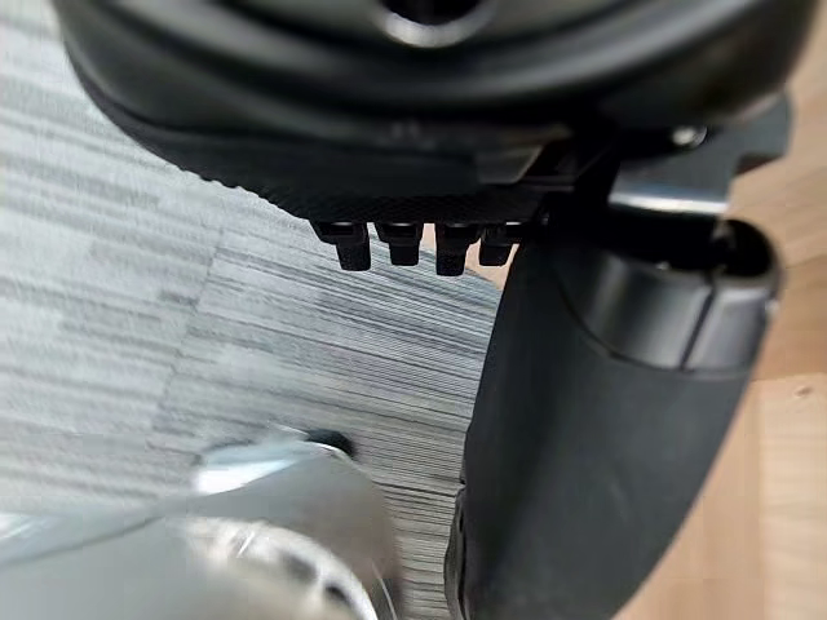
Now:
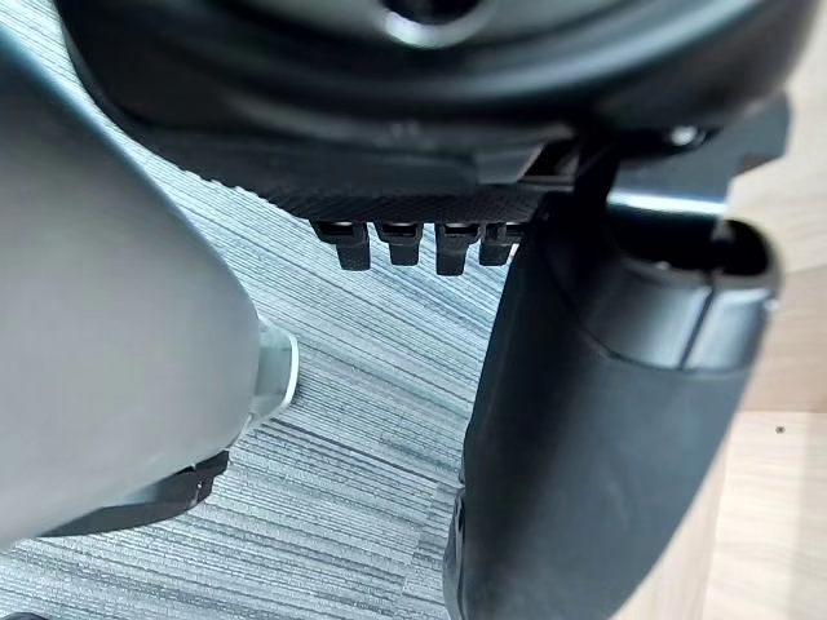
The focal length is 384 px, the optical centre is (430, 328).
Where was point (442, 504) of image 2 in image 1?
hidden
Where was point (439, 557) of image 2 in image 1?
hidden
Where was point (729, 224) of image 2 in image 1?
on the gripper
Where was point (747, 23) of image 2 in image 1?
on the gripper
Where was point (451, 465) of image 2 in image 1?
hidden
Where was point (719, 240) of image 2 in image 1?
on the gripper
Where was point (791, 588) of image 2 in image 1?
out of view
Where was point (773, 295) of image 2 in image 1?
on the gripper
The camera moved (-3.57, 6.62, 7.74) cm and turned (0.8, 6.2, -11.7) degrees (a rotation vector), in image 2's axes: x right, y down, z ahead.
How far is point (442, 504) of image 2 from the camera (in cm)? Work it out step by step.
Same point in image 1: hidden, so can't triangulate
Depth by eye ≈ 52.4 cm
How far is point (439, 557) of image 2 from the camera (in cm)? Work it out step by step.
Same point in image 1: hidden, so can't triangulate
Depth by eye ≈ 51.2 cm
